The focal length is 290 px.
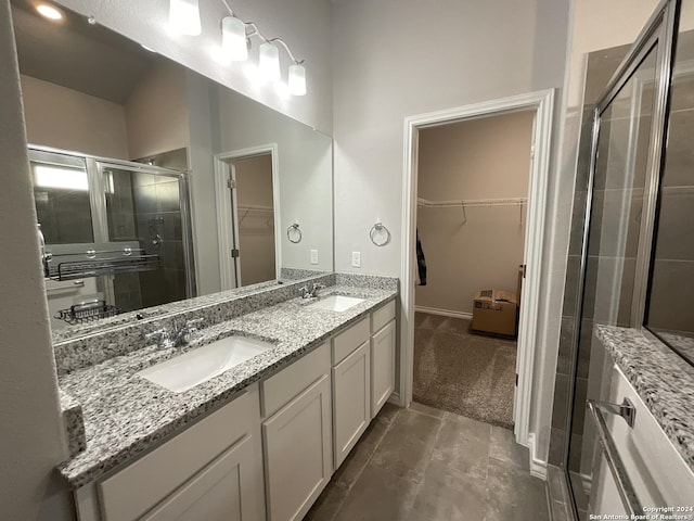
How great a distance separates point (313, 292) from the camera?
6.79ft

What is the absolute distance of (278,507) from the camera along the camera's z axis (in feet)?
3.75

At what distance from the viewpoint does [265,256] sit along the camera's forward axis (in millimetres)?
1958

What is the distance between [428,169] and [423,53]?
2.26 metres

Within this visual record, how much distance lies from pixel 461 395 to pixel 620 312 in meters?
1.47

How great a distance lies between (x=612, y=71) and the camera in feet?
4.46

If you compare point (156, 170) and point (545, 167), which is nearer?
point (156, 170)

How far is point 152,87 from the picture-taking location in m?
1.23

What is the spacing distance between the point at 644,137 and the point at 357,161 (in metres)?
1.53

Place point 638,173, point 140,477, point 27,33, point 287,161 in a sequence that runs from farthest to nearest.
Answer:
point 287,161
point 638,173
point 27,33
point 140,477

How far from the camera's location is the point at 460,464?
1.70 meters

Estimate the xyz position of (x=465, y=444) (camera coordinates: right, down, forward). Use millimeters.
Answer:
(745, 1153, 1851)

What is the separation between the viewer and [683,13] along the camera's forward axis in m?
0.92

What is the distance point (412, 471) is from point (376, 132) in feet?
7.03

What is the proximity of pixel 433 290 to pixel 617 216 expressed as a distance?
304 cm

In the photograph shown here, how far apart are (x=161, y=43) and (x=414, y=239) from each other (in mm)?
1717

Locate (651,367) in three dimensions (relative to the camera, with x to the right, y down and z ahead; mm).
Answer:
(757, 266, 734)

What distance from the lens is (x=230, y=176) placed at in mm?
1669

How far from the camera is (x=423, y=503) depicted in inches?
58.0

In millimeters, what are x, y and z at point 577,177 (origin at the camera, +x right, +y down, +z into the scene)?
(1162, -418, 1487)

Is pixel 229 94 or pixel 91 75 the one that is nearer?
pixel 91 75

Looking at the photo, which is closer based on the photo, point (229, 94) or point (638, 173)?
point (638, 173)

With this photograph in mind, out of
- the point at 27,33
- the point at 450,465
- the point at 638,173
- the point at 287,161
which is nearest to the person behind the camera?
the point at 27,33
